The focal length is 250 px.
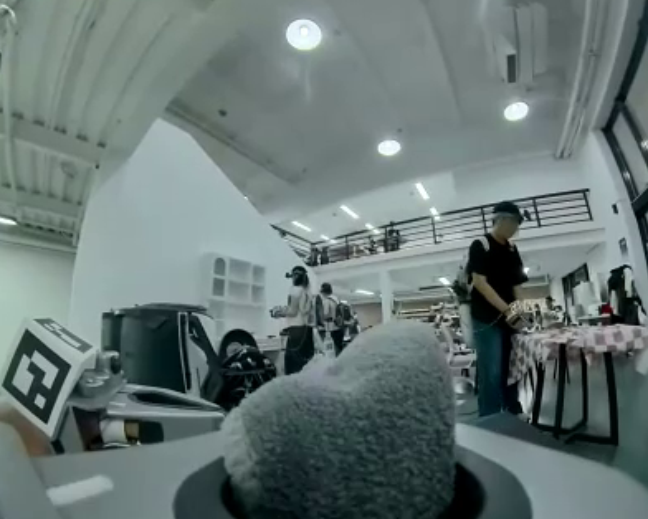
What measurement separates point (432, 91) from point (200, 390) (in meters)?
6.36

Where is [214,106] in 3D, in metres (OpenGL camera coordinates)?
(-2.486, 3.412, -5.104)

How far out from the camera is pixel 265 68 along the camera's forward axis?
4.39 metres

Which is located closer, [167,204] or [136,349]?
[136,349]

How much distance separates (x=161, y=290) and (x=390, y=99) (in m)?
5.59

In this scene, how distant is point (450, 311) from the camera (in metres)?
5.09

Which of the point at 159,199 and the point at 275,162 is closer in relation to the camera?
the point at 159,199

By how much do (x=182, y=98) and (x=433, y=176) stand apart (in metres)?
6.17

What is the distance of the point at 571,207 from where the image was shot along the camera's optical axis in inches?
155.59

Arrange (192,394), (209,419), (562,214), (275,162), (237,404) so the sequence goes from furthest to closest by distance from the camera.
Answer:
(275,162), (562,214), (192,394), (237,404), (209,419)

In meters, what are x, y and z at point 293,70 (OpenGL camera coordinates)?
(-0.687, 3.754, -4.471)

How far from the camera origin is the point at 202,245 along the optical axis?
3215 millimetres

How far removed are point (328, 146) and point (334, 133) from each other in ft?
1.65

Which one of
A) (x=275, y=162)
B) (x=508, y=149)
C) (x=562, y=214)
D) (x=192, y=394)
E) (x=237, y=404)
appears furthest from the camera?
(x=275, y=162)

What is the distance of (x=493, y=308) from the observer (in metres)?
1.53

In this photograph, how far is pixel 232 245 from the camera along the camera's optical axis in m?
3.63

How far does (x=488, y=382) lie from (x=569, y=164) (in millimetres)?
6107

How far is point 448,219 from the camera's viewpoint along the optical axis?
225.60 inches

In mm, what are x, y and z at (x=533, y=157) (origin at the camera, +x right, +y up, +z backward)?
(4910, 2633, -4685)

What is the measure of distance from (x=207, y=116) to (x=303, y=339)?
5.58m

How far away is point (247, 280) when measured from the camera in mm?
3711

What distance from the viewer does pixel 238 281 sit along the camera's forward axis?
3577mm

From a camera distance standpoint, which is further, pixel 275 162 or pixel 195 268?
pixel 275 162
